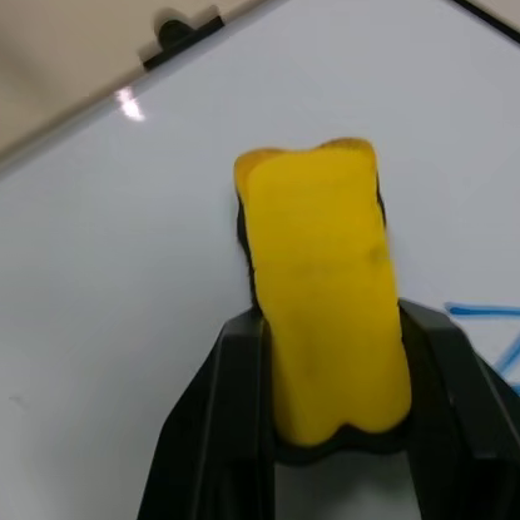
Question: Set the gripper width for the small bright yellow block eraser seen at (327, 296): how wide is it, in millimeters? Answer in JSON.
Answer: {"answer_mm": 26}

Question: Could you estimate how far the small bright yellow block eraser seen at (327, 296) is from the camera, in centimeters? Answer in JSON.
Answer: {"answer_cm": 9.1}

